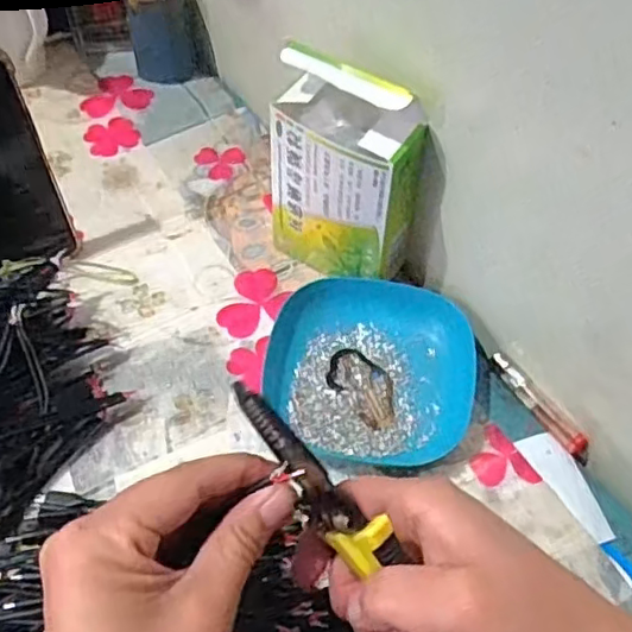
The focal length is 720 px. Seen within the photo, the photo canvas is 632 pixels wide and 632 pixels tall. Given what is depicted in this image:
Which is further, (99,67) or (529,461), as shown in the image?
(99,67)

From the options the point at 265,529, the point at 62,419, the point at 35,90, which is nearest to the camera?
the point at 265,529

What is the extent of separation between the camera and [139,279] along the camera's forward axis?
54.6 cm

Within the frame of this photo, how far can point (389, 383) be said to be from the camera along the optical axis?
1.628ft

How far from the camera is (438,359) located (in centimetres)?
50.5

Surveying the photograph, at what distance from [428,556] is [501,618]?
0.039 m

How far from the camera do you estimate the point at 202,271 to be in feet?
1.819

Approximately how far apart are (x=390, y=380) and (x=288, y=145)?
173 millimetres

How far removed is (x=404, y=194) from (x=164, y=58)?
309 millimetres

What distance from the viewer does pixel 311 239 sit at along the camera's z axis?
0.530 m

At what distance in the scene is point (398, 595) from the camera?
0.257m

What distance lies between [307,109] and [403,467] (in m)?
0.235

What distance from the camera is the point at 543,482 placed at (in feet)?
1.516

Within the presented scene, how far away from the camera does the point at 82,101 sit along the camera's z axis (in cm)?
65.7

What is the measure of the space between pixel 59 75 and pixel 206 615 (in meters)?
0.583

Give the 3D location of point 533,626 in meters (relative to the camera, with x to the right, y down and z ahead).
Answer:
(0.078, 0.112, 0.256)

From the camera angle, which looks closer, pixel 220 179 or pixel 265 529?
pixel 265 529

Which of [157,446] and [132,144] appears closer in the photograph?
[157,446]

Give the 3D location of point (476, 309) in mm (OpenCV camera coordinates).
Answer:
(113, -5, 504)

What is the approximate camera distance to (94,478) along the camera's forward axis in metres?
0.457

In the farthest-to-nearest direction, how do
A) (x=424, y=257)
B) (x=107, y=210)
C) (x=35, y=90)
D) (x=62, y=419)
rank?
(x=35, y=90) > (x=107, y=210) > (x=424, y=257) > (x=62, y=419)

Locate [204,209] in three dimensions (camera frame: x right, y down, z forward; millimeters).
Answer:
(-91, -87, 592)

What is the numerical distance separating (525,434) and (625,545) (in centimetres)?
9.0
